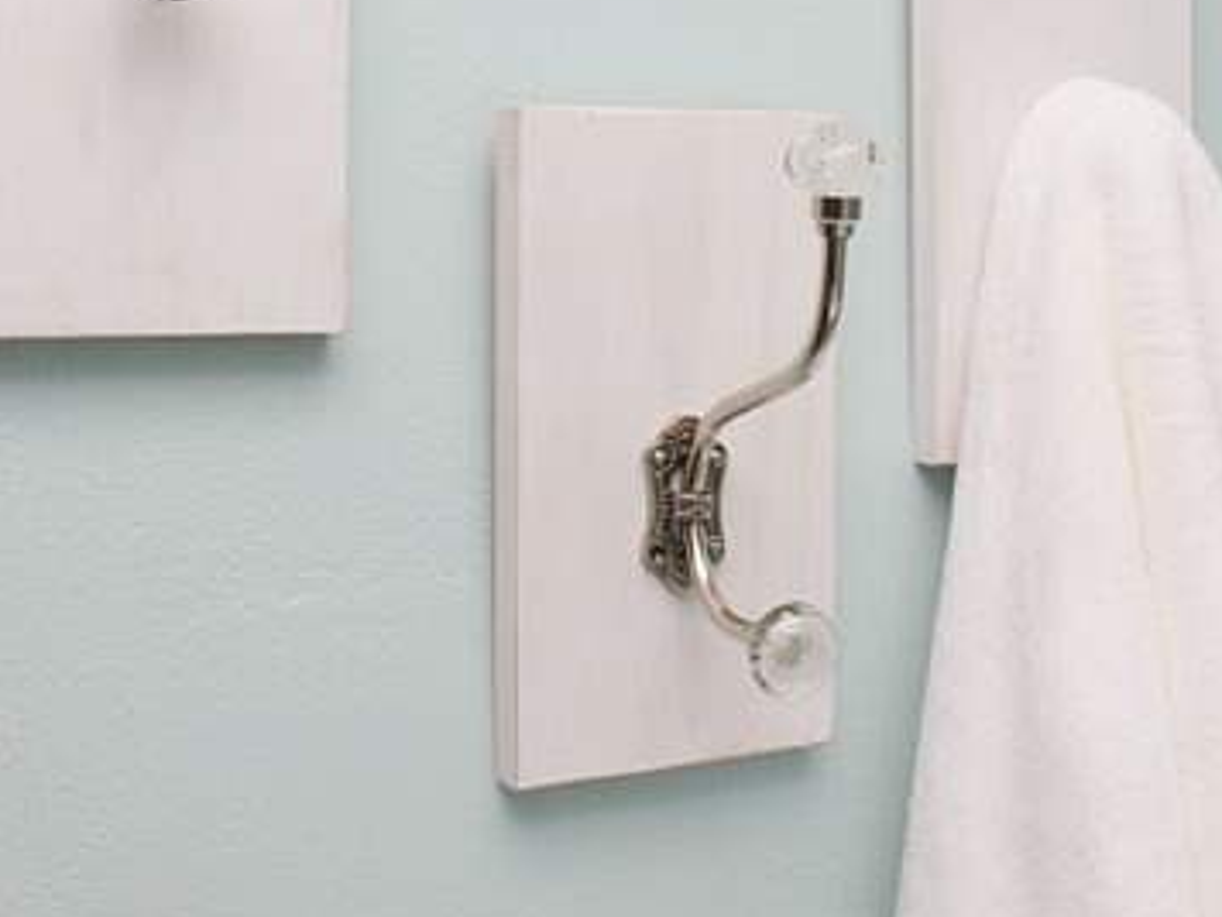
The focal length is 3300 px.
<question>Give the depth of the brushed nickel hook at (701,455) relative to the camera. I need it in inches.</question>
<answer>45.1 inches.</answer>
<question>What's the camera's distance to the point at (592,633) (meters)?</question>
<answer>1.132 meters.</answer>
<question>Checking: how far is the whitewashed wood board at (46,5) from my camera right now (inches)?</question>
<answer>41.1 inches.</answer>
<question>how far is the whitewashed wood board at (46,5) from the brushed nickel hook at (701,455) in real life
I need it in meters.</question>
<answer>0.270 meters.</answer>
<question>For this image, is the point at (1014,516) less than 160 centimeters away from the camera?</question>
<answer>Yes.</answer>
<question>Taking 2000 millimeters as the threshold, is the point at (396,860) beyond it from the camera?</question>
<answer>No.</answer>
